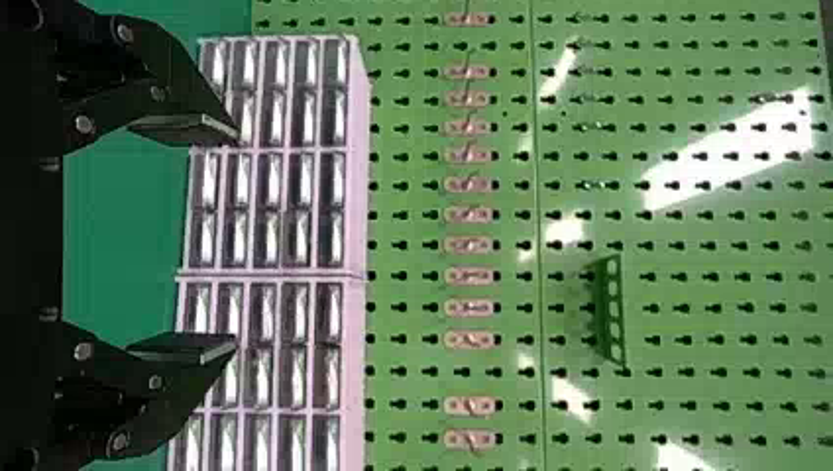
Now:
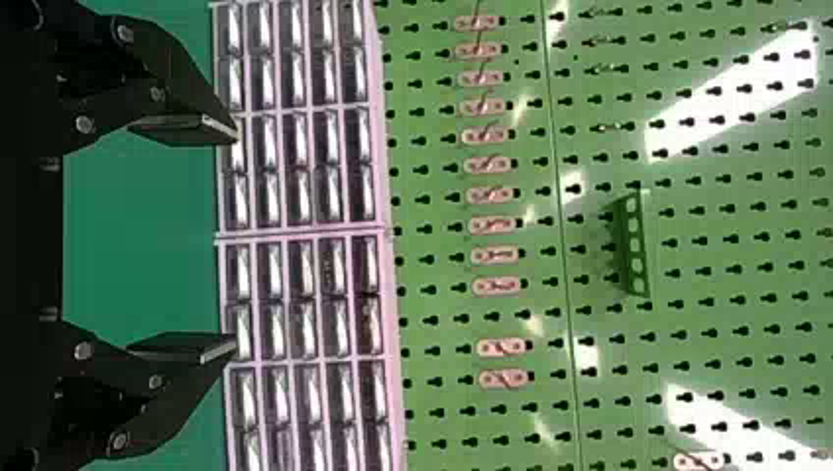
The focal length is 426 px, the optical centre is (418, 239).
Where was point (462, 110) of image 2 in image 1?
[447, 158]
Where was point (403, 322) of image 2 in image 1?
[370, 371]
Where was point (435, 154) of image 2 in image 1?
[416, 200]
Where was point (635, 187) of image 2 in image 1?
[617, 248]
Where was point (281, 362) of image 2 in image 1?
[232, 410]
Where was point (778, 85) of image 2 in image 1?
[765, 155]
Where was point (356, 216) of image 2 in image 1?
[323, 262]
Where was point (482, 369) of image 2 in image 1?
[448, 428]
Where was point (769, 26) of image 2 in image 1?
[756, 96]
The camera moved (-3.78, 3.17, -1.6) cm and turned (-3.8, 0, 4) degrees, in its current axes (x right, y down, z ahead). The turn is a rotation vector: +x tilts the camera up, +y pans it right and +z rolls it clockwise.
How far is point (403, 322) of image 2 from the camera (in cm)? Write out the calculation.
Same point in image 1: (370, 371)
Lens distortion: small
Corrected for the turn = (370, 371) rotated by (3.8, 0, -4) degrees = (379, 344)
Disparity in x = 379 - 403 = -24 px
Pixels from centre = 379 - 418 = -39 px
Depth = (focal length × move right - pixels from centre × move ahead) / disparity = (426 × (-3.78) - (-39) × (-1.6)) / (-24) = (-1610.28 - 62.4) / (-24) = -1672.68 / (-24) = 69.7 cm
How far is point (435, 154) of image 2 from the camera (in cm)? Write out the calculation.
Same point in image 1: (416, 200)
Lens distortion: small
Corrected for the turn = (416, 200) rotated by (3.8, 0, -4) degrees = (412, 172)
Disparity in x = 412 - 435 = -23 px
Pixels from centre = 412 - 418 = -6 px
Depth = (focal length × move right - pixels from centre × move ahead) / disparity = (426 × (-3.78) - (-6) × (-1.6)) / (-23) = (-1610.28 - 9.6) / (-23) = -1619.88 / (-23) = 70.4 cm
